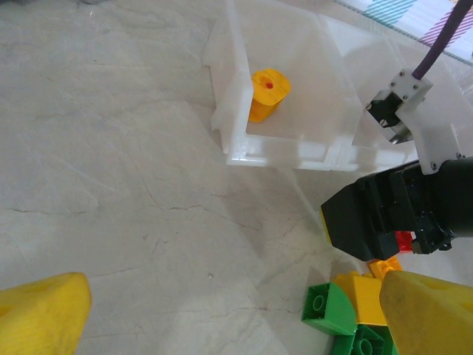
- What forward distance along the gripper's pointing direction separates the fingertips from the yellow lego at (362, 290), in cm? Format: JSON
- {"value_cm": 11.3}
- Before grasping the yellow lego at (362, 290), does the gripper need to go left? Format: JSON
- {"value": false}
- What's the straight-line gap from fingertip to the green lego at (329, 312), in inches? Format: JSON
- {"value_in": 6.6}
